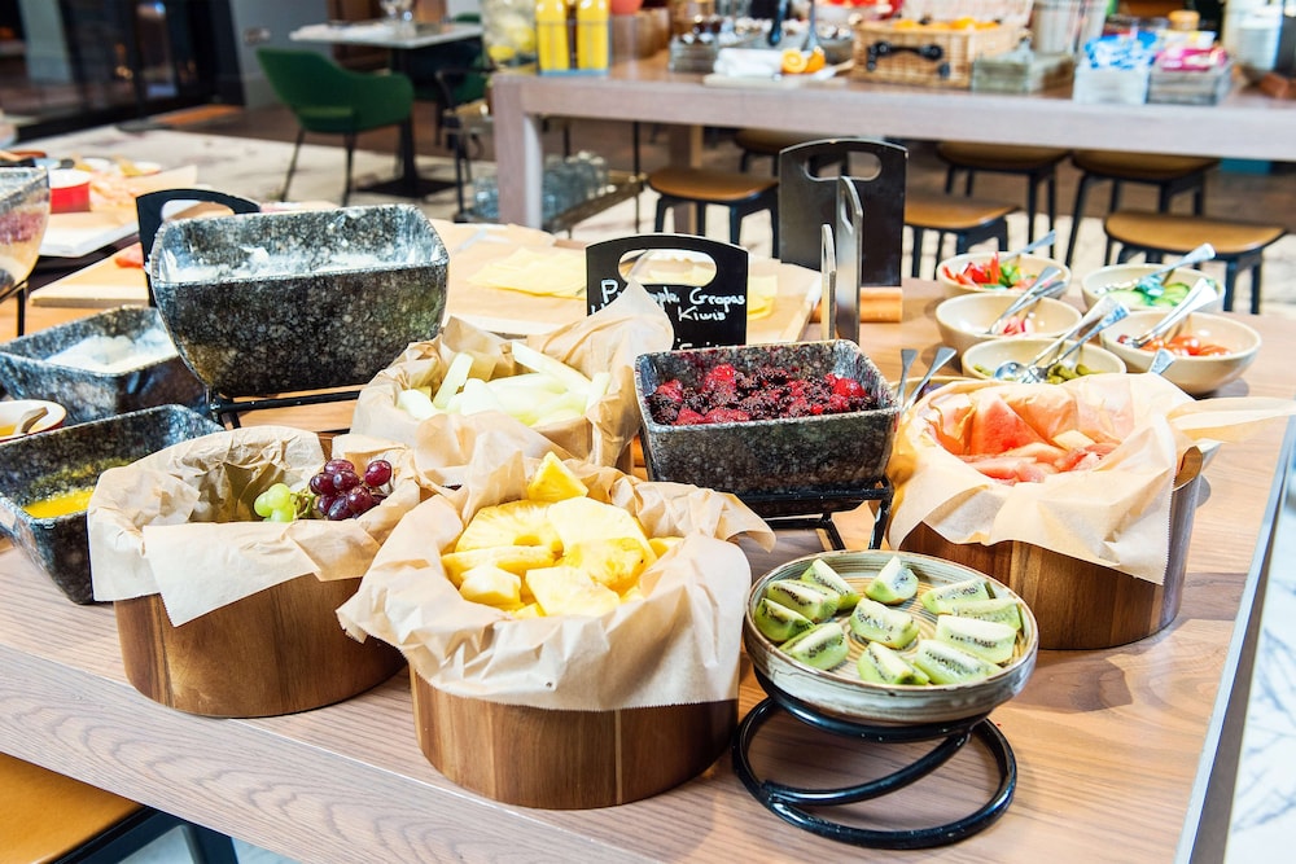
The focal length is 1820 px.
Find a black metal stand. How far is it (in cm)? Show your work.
Pixel: (879, 786)
Edge pixels: (734, 761), (1014, 786)
Size in the image = sqrt((1014 - 734)^2 + (786 - 761)^2) = 281 px
True size: about 18.9 cm
Distance from the camera = focal length * true size / size in the image = 1820 * 18.9 / 281 = 122.4 cm
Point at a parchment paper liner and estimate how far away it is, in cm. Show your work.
Pixel: (568, 647)
Edge pixels: (346, 604), (743, 600)
Size in the image = sqrt((743 - 346)^2 + (604 - 600)^2) = 397 px
True size: about 25.8 cm
Distance from the camera = focal length * true size / size in the image = 1820 * 25.8 / 397 = 118.3 cm
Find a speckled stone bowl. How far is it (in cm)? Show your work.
Pixel: (300, 295)
Edge pixels: (160, 306), (445, 283)
Size in the image = sqrt((445 - 160)^2 + (306 - 283)^2) = 286 px
True size: about 25.8 cm
Distance from the camera = focal length * true size / size in the image = 1820 * 25.8 / 286 = 164.2 cm
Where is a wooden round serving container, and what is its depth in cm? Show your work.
Pixel: (568, 748)
Edge pixels: (420, 742), (723, 750)
Size in the image = sqrt((723 - 420)^2 + (750 - 742)^2) = 303 px
True size: about 20.6 cm
Distance from the camera = focal length * true size / size in the image = 1820 * 20.6 / 303 = 123.7 cm
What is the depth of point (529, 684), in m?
1.162
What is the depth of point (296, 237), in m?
1.786
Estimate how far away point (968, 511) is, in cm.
138.8
